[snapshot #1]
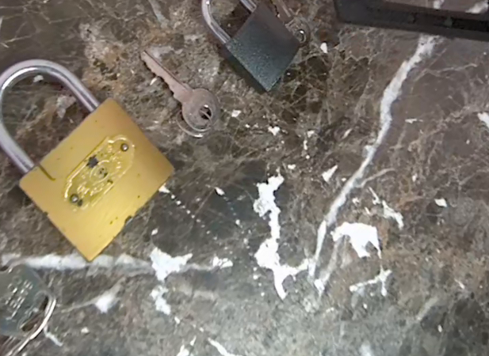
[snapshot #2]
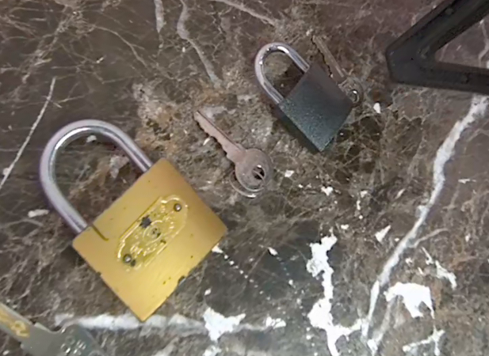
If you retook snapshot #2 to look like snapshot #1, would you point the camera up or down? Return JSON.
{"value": "down"}

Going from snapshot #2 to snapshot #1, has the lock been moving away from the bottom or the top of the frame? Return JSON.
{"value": "the bottom"}

